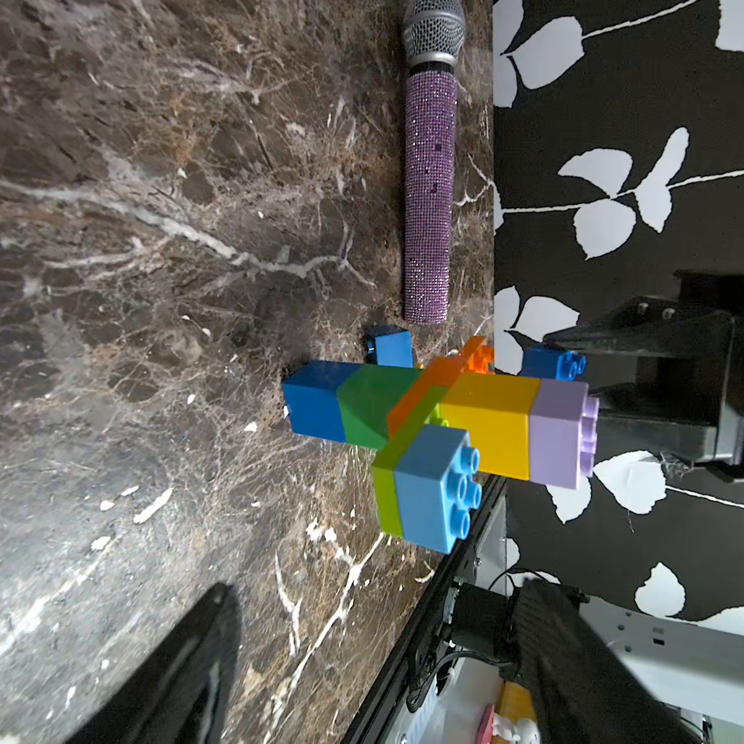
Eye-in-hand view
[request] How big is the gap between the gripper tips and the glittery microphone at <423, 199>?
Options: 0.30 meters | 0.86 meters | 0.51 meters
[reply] 0.30 meters
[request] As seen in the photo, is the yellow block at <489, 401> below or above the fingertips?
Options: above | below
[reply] above
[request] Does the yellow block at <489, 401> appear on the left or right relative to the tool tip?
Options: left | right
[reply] right
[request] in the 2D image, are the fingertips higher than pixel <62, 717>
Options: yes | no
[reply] yes
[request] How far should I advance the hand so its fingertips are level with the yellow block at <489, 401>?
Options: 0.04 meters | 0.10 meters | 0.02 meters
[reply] 0.10 meters
